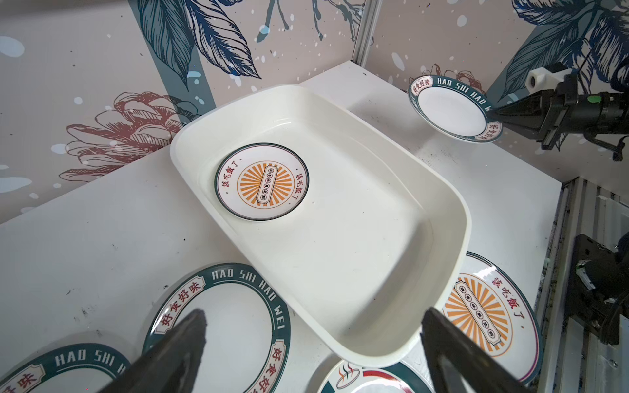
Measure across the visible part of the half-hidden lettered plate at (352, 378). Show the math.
Physical size ≈ 12.9 cm
Edge pixels: (326, 376), (420, 376)
Size in pixels = 420 − 326 = 94 px
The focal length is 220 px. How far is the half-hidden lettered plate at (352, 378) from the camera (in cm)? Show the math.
Distance = focal length × physical size ÷ size in pixels = 220 × 12.9 ÷ 94 = 30.2 cm
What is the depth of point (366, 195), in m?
0.460
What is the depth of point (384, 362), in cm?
22.9
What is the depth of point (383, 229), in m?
0.420
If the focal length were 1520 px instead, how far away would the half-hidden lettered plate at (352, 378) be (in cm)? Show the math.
Distance = focal length × physical size ÷ size in pixels = 1520 × 12.9 ÷ 94 = 208.6 cm
